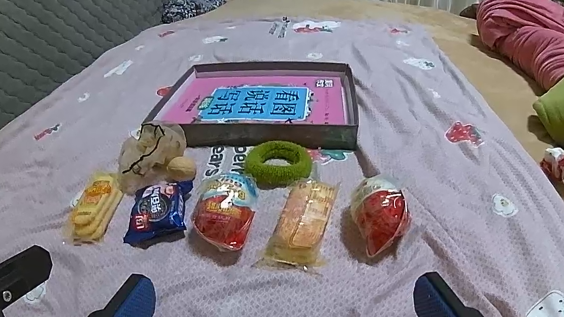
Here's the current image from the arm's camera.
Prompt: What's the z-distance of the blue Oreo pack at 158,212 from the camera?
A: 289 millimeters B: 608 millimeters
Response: A

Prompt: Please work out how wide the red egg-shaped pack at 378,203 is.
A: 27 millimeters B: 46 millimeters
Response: B

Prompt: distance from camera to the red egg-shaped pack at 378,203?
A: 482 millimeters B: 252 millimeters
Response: B

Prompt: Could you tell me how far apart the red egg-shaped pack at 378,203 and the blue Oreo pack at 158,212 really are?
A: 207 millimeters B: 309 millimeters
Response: A

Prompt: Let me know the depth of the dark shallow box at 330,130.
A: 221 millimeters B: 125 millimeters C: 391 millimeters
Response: C

